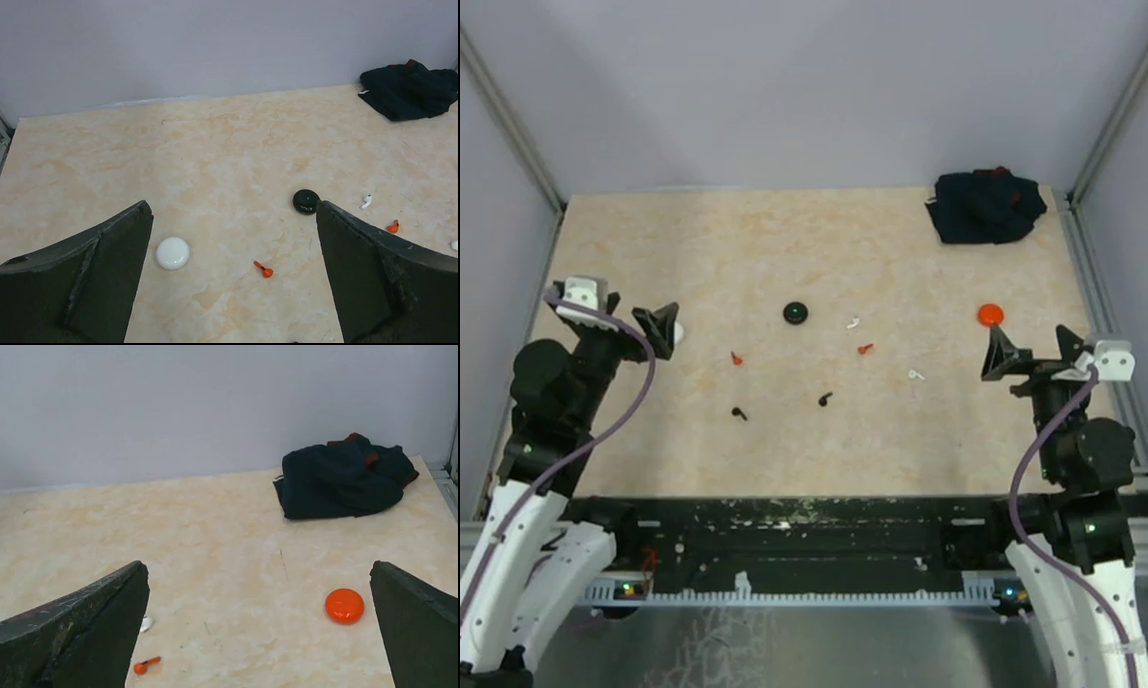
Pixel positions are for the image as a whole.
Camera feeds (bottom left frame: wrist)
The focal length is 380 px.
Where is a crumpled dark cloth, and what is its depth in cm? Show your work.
Location: (344, 480)
Opposite edges: (278, 498), (409, 460)
Size in pixels = √((409 - 278)² + (498 - 460)²) = 136 px
True size ≈ 22.9 cm
Distance from the camera = focal length · true size / size in pixels = 380 · 22.9 / 136 = 64.0 cm
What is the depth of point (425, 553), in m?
0.544
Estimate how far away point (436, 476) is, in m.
0.716
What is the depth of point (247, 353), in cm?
63.3
